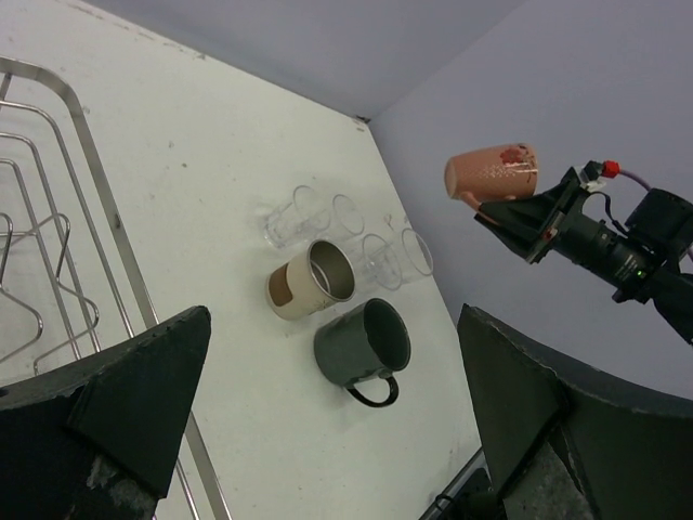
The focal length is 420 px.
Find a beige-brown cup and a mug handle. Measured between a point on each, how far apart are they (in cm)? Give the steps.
Beige-brown cup: pixel (323, 265), depth ≈ 52.1 cm
Mug handle: pixel (354, 392), depth ≈ 51.2 cm
Difference across the image ≈ 15.8 cm
Depth difference = 52.1 − 51.2 = 0.9 cm
Total distance = √(difference across the image² + depth difference²) = √(15.8² + 0.9²) = 15.8 cm
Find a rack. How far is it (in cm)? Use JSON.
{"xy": [54, 341], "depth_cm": 31.5}
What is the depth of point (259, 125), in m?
0.645
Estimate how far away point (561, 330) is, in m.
0.806
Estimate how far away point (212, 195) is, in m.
0.505
